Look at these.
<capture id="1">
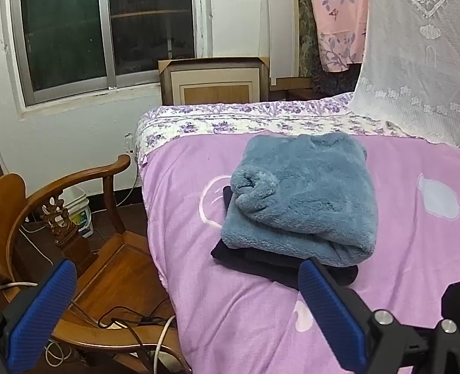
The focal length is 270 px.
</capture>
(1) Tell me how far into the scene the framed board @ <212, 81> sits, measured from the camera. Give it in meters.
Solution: 1.55 meters.
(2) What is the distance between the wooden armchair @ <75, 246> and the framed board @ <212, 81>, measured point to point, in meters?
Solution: 1.22 meters.
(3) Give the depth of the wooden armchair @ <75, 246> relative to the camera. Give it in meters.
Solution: 0.73 meters.
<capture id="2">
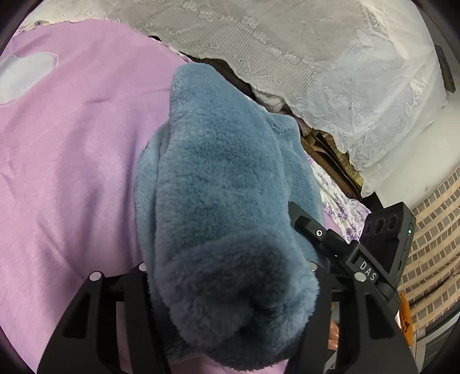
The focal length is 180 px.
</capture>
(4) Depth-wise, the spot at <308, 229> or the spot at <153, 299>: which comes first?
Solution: The spot at <153, 299>.
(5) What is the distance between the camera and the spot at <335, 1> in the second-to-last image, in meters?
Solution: 1.23 meters.
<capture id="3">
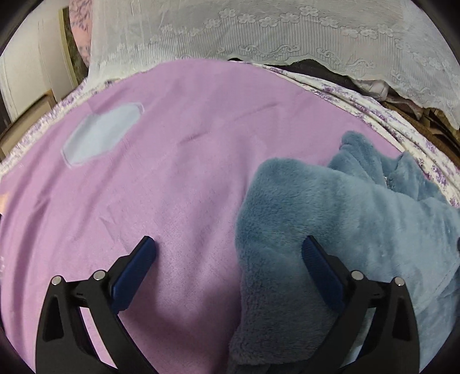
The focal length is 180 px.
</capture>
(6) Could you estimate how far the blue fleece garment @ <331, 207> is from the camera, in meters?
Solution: 0.11 meters.
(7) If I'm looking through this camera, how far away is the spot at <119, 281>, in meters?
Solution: 0.06 meters.
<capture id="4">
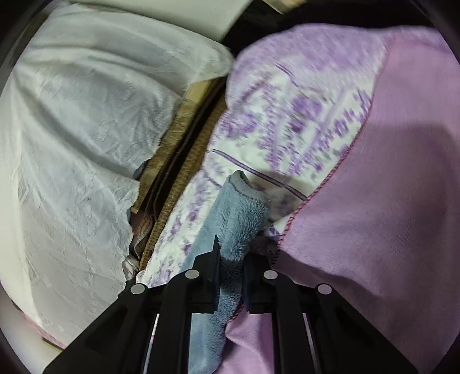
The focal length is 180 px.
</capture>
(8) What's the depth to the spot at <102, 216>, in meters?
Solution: 0.41 meters.
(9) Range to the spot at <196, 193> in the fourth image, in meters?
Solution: 0.23 meters.
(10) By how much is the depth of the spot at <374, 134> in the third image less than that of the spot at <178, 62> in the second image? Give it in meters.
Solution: 0.10 meters.
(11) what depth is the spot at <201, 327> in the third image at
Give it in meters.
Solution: 0.08 meters.
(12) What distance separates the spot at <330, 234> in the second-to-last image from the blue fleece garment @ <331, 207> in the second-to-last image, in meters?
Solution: 0.02 meters.
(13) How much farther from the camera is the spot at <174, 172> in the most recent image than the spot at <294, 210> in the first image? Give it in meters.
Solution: 0.15 meters.
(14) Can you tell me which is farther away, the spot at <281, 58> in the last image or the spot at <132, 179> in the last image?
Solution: The spot at <132, 179> in the last image.
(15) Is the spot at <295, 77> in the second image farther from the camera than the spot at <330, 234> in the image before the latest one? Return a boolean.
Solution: True
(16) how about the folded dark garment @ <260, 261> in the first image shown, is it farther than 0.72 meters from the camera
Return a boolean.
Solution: False
